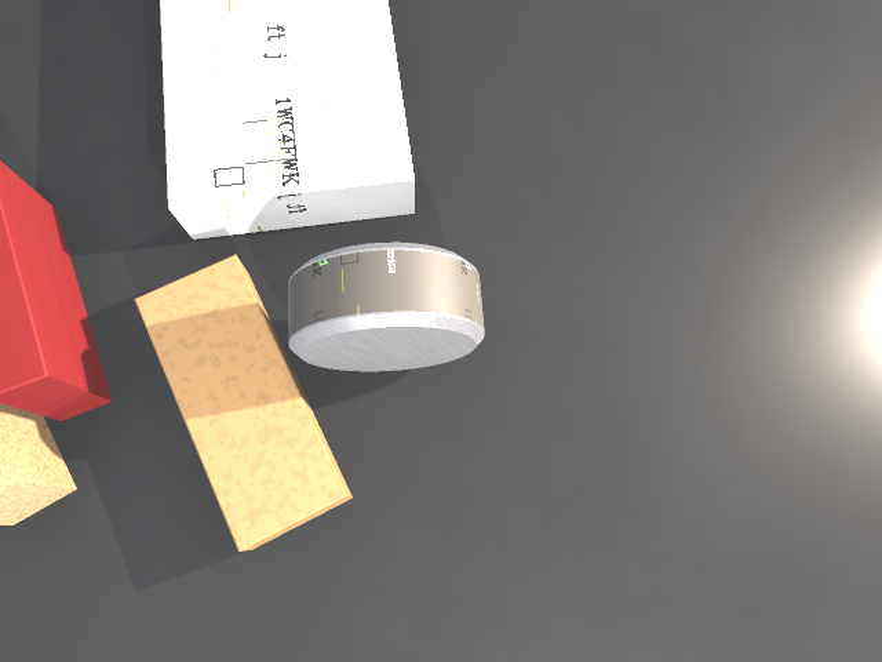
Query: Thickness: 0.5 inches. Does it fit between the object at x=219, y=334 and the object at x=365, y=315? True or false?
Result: false
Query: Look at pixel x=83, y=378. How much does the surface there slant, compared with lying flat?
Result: 90 degrees
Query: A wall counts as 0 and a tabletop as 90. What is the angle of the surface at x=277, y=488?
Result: 90 degrees
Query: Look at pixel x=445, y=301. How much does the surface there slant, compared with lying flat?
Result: 36 degrees
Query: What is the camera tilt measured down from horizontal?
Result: 74 degrees
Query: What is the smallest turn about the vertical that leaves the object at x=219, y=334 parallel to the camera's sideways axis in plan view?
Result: 63 degrees
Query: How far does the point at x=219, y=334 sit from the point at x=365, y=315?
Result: 3.6 inches
